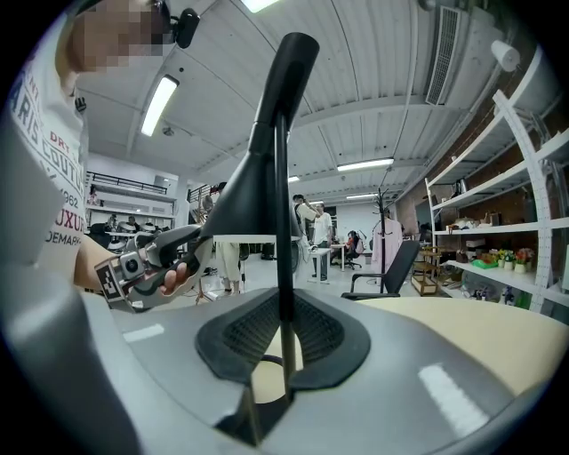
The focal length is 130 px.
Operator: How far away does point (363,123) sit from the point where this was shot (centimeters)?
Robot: It's about 179.6 centimeters away.
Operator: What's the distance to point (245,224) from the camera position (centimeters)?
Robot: Around 11.6 centimeters.
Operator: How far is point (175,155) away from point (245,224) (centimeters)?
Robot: Around 395.5 centimeters, point to point.
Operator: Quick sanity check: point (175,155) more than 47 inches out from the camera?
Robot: Yep
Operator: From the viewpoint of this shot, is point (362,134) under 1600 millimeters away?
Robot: Nope
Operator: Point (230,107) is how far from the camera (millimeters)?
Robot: The camera is 1532 millimeters from point (230,107).
